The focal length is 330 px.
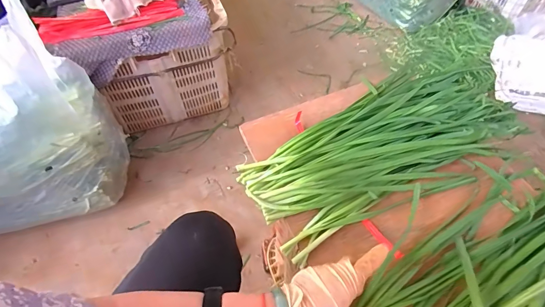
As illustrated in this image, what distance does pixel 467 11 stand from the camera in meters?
1.386

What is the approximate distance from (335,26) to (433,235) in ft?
4.123

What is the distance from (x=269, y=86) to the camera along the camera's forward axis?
4.452ft

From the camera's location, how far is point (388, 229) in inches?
19.83

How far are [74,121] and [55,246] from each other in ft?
1.190

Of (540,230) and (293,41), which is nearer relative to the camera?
(540,230)

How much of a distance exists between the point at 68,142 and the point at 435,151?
2.564ft

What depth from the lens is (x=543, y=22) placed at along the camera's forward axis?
3.961 ft

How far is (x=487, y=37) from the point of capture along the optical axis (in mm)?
1273

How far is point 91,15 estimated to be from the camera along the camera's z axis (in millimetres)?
876

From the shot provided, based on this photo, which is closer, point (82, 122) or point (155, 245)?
point (155, 245)

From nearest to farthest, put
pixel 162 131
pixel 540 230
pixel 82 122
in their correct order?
pixel 540 230, pixel 82 122, pixel 162 131

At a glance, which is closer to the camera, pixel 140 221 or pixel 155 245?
pixel 155 245

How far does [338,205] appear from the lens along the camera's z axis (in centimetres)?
52.3

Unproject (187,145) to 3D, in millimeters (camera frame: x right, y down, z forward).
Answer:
(-288, -28, 1129)

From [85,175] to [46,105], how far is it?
0.203m

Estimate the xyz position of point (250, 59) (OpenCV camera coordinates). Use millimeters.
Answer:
(-94, -398, 1388)

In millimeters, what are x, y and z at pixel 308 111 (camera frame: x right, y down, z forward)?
(73, -85, 663)

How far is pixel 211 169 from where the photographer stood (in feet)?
3.489

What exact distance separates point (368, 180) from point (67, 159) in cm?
69.6

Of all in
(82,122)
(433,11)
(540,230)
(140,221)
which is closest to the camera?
(540,230)

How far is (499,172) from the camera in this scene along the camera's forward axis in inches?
21.75

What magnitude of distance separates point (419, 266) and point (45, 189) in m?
0.853
